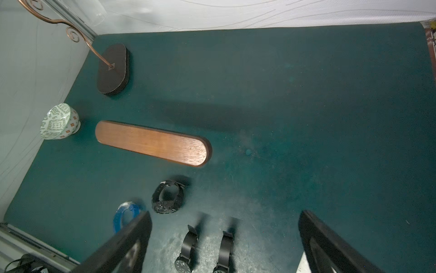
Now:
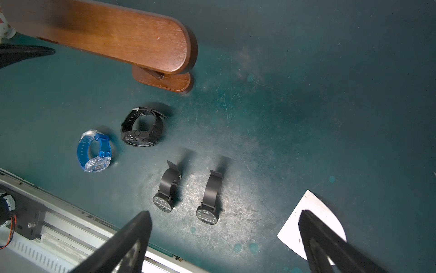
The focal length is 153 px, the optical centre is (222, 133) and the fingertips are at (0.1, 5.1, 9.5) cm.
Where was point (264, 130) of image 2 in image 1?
[263, 192]
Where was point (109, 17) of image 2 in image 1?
[162, 137]
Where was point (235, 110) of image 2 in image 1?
[239, 177]
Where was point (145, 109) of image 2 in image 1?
[170, 182]
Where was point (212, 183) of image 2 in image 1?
[225, 243]
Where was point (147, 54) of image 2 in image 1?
[182, 156]
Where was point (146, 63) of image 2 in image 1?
[181, 160]
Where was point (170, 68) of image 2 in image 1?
[196, 163]
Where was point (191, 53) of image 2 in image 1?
[208, 154]
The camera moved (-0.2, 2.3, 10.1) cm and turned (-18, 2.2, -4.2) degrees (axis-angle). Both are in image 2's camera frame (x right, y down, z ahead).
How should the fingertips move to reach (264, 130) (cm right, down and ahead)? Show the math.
Match in image 1: (263, 192)
Lens distortion: small, but non-square pixels can throw off triangulation
Depth by eye ≈ 27.7 cm
Right of the camera ≈ 7.5 cm
Down from the camera ≈ -0.4 cm
Offset = (right, down, depth) - fingertips = (7.5, -0.4, 27.7) - (0.1, 5.1, 9.5) = (7.4, -5.5, 18.2) cm
Between the fingers? no
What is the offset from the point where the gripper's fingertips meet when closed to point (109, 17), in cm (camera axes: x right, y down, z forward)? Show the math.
Match in image 1: (162, 137)
Lens distortion: small, but non-square pixels can throw off triangulation
Depth by eye ≈ 15.3 cm
Right of the camera ≈ -11.5 cm
Down from the camera ≈ -10.8 cm
Offset = (right, down, depth) - fingertips = (-11.5, -10.8, 15.3) - (0.1, 5.1, 9.5) = (-11.6, -15.9, 5.8) cm
Between the fingers? no
